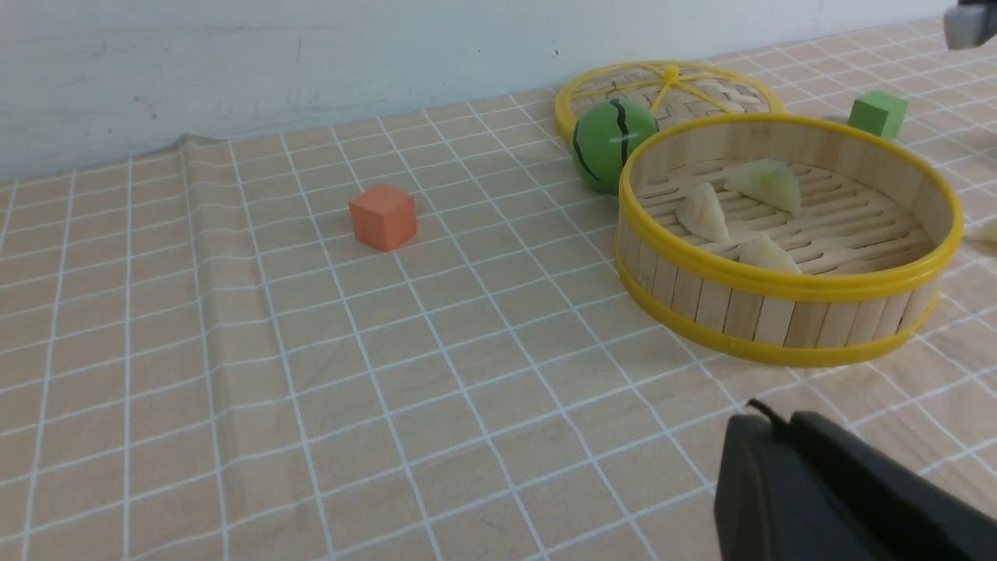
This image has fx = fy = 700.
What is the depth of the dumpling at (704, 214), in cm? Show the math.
Actual size ≈ 2.9 cm
Opposite edges: (681, 224), (721, 208)
Size in the image = sqrt((721 - 681)^2 + (224 - 208)^2) = 43 px
Distance from the camera = focal length * actual size / size in the image = 700 * 2.9 / 43 = 47.2 cm
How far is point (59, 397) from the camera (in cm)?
43.5
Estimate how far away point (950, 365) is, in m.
0.449
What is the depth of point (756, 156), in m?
0.576
